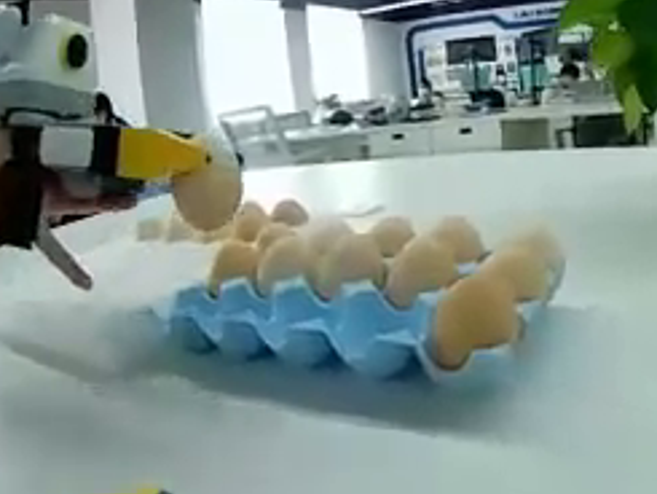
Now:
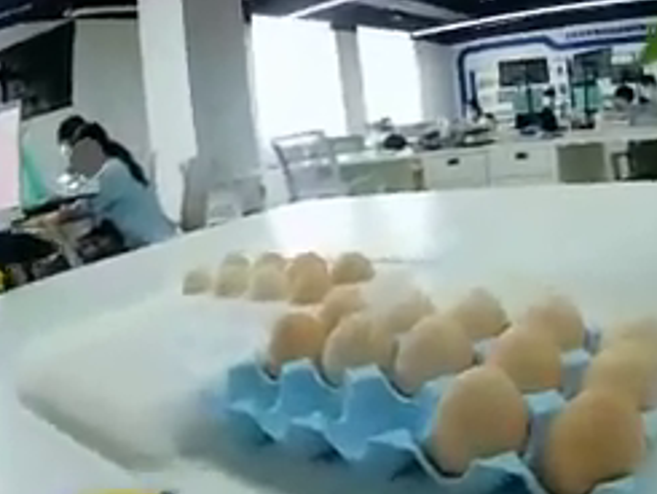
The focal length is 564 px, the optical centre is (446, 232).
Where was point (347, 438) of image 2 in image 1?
[275, 333]
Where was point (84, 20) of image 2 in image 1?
out of view
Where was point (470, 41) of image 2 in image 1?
[419, 19]
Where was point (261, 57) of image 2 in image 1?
[210, 35]
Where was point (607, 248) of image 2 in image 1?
[529, 202]
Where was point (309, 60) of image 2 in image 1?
[258, 38]
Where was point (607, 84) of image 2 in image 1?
[554, 62]
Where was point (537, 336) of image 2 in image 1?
[438, 249]
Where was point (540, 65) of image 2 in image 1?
[488, 44]
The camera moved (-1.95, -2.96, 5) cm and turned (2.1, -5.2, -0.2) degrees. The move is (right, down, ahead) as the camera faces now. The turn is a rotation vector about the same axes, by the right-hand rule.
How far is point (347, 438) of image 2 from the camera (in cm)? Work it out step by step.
Match in image 1: (275, 333)
Lens distortion: too large to triangulate
Depth ≈ 23.8 cm
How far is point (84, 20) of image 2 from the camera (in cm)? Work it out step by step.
Match in image 1: out of view, so can't triangulate
Depth ≈ 413.0 cm
